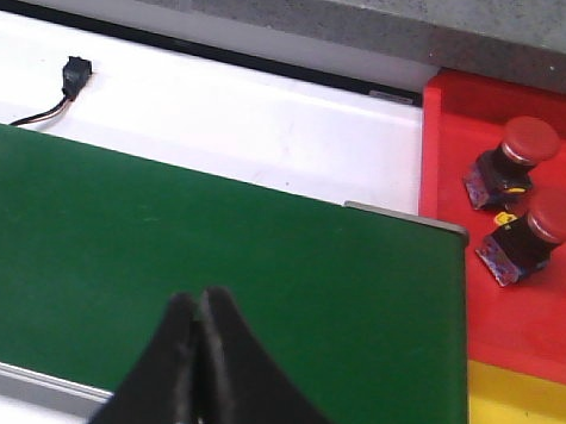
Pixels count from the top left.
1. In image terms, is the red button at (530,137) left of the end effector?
Nope
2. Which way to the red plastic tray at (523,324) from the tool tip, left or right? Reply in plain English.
Relative to the end effector, the red plastic tray falls on the right.
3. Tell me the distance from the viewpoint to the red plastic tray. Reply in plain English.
The red plastic tray has a depth from the camera of 39.4 centimetres.
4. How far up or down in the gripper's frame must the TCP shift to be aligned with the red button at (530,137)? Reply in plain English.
The gripper's vertical error to the red button at (530,137), expressed in its own frame, is 4.3 centimetres down.
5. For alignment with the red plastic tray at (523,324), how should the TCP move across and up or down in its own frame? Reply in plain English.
To center the red plastic tray at (523,324) on the tool axis, the gripper moves 21.7 centimetres right and 15.9 centimetres down.
